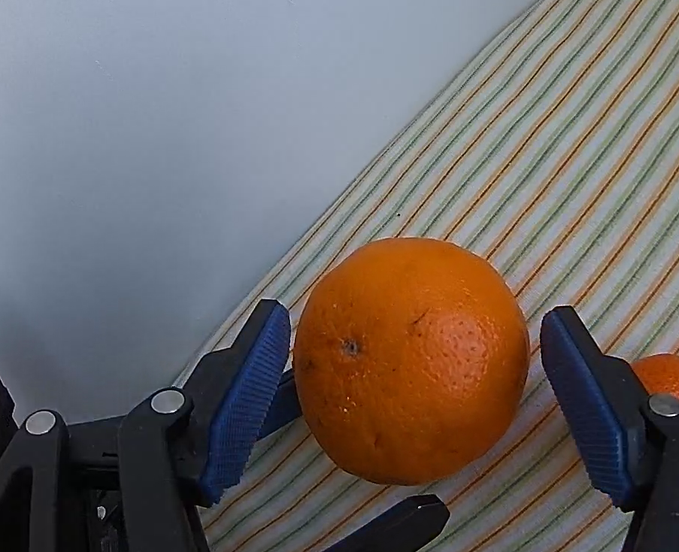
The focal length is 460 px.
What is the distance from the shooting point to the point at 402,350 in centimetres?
10.5

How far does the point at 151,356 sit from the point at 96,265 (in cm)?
6.4

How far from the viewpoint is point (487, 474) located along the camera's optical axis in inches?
4.69

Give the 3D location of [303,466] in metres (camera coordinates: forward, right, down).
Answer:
(0.153, -0.014, 0.067)

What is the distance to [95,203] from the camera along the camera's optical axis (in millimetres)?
142

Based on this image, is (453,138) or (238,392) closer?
(238,392)

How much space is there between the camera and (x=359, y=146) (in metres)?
0.176

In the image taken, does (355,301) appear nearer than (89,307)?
Yes

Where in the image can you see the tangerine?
(677,383)

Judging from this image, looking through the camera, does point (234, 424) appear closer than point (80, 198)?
Yes

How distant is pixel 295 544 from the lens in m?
0.144

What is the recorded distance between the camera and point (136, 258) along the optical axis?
6.54 inches

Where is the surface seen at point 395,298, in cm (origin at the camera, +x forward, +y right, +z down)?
(10.8, 1.3, 0.5)

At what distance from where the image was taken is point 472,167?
0.486 ft

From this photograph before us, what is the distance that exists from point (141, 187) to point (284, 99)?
58 millimetres

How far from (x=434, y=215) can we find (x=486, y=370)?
65 millimetres

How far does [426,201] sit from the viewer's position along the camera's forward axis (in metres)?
0.155

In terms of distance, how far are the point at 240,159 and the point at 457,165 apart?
0.249ft
